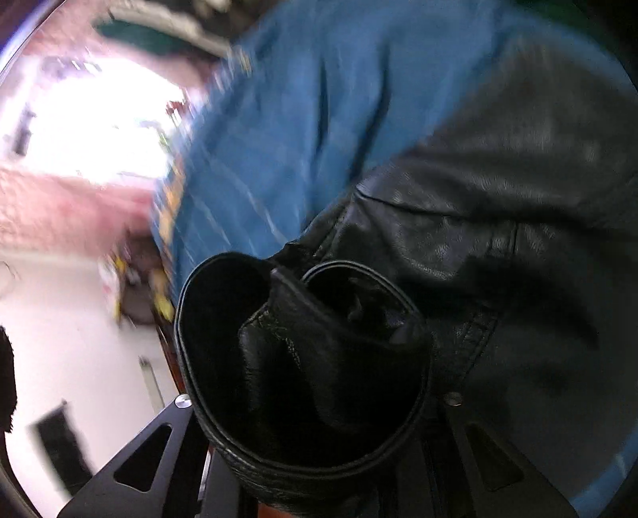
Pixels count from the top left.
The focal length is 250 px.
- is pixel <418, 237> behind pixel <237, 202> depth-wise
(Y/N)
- N.
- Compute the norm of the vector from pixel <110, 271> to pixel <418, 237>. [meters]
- Around 2.148 meters, point to point.
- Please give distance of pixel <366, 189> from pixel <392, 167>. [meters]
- Somewhere around 0.020 meters.
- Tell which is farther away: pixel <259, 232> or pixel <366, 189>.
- Pixel <259, 232> is deeper.
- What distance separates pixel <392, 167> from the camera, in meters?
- Somewhere near 0.129 meters.
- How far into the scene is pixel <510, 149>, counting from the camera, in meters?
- Roughly 0.083 meters.
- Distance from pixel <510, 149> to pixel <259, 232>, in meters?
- 0.199 meters
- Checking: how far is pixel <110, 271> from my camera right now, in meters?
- Somewhere near 1.441 meters.
